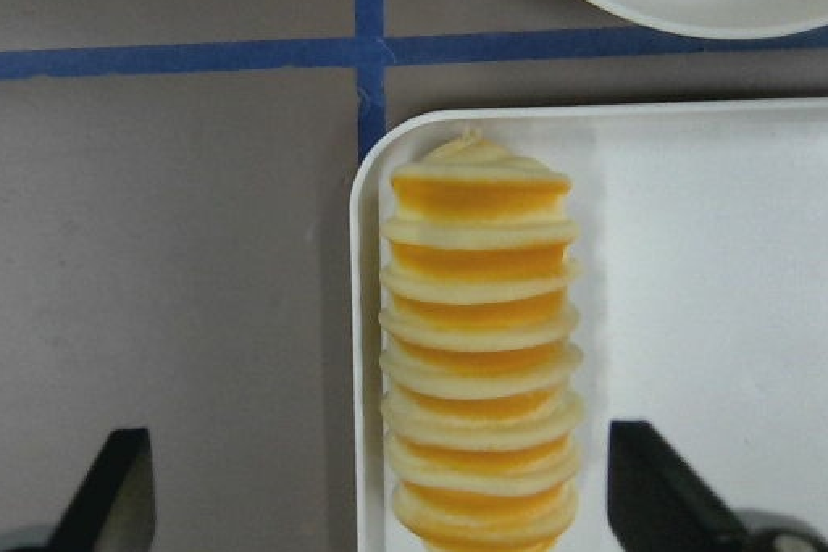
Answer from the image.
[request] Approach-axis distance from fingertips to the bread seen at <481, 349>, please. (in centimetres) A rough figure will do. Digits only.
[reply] 7
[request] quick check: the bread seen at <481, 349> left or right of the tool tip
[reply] right
